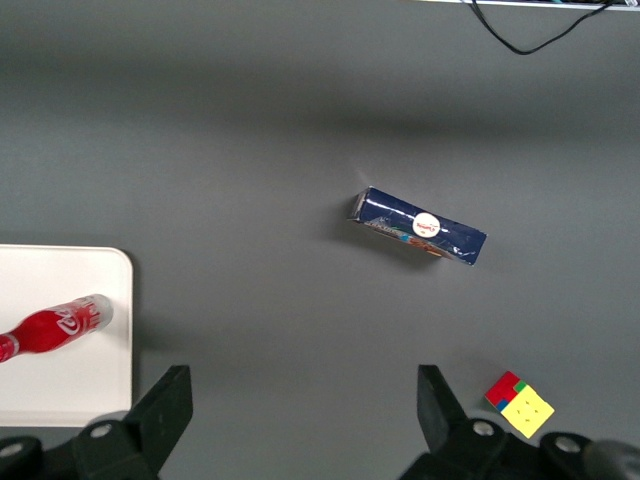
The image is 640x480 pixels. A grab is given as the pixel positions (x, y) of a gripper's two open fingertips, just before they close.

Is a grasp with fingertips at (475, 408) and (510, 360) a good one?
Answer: No

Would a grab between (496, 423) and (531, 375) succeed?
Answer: Yes

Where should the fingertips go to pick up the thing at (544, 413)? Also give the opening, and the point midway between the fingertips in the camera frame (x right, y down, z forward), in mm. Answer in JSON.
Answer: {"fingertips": [[497, 420], [535, 385]], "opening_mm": 77, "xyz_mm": [285, 242, 568]}

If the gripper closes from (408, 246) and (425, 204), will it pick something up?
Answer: Yes

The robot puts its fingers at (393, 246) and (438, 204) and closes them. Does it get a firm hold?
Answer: Yes

